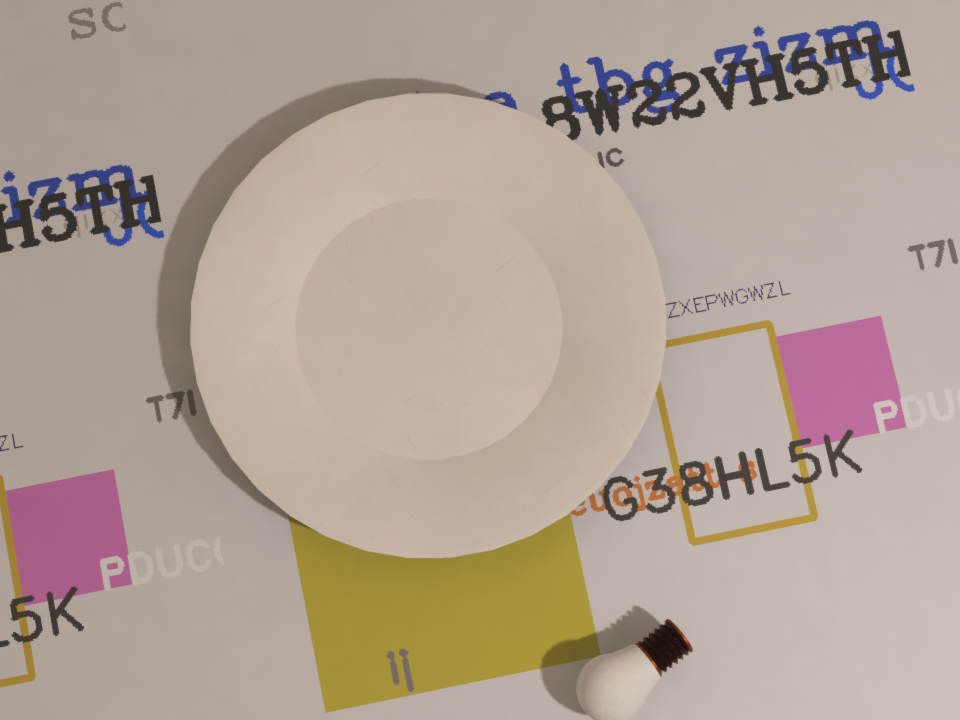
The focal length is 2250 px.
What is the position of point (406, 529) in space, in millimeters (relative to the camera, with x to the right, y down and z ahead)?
(-29, 68, 897)

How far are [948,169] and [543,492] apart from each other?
0.725 ft

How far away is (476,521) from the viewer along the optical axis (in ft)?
2.95

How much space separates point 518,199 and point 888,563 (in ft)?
0.69

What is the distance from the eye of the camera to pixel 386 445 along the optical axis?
2.998ft

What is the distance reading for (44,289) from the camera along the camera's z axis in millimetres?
929

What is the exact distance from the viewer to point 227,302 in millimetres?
915

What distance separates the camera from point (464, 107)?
0.93 metres

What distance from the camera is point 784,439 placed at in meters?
0.92

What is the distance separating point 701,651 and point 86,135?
1.092 ft

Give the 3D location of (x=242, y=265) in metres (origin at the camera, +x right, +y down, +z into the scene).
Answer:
(-0.097, -0.039, 0.919)

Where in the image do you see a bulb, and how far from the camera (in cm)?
(629,674), 87.5 cm

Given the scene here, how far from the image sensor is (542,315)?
3.034ft

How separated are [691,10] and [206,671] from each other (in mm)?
343

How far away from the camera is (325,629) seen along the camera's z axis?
0.90 metres
